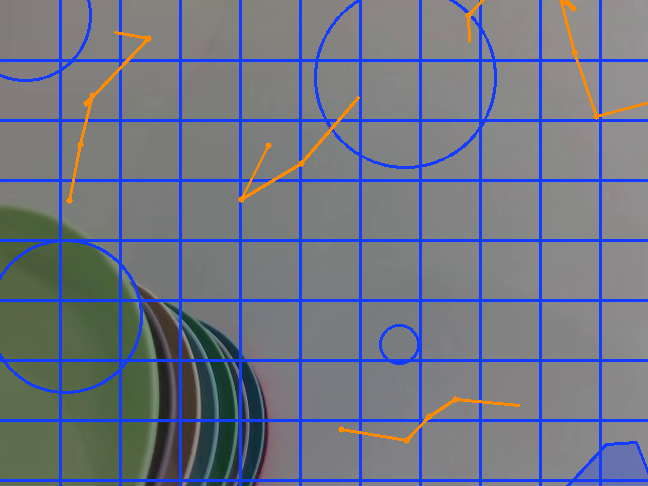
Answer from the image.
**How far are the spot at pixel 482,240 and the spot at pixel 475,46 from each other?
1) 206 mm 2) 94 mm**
1

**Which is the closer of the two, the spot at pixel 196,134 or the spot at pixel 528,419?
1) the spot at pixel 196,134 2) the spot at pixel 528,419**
2

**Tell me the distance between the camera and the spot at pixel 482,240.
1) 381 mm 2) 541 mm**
2

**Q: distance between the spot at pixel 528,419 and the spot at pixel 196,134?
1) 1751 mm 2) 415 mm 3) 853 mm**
2

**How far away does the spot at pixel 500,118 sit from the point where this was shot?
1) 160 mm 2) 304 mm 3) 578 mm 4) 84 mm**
3

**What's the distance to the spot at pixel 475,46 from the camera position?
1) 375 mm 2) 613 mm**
2

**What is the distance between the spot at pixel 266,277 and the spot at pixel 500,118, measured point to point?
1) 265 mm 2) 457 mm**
1

